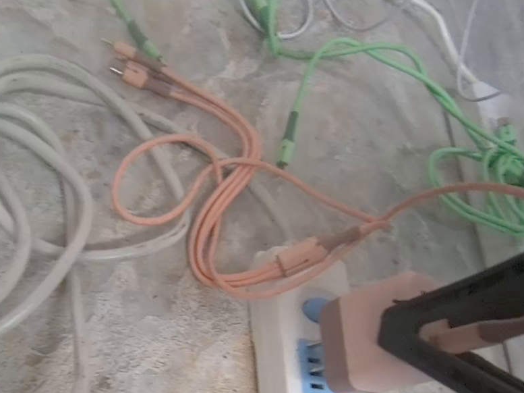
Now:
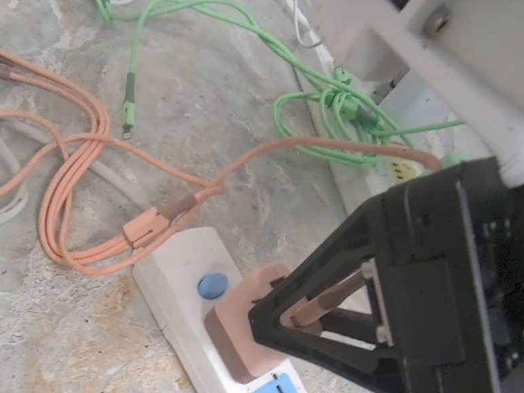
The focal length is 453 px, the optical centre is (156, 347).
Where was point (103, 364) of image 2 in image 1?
out of view
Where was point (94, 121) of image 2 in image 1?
[247, 150]
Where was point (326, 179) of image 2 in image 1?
[470, 242]
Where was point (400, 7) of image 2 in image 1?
moved
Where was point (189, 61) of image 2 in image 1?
[343, 100]
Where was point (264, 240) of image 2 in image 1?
hidden
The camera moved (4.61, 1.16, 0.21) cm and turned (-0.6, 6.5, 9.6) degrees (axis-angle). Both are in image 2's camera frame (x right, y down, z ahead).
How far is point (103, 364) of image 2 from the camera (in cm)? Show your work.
Match in image 1: out of view, so can't triangulate
Depth by eye ≈ 23.7 cm
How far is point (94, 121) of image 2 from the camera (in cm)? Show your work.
Match in image 1: (247, 150)
Lens distortion: small, but non-square pixels can throw off triangulation
Depth by eye ≈ 29.0 cm
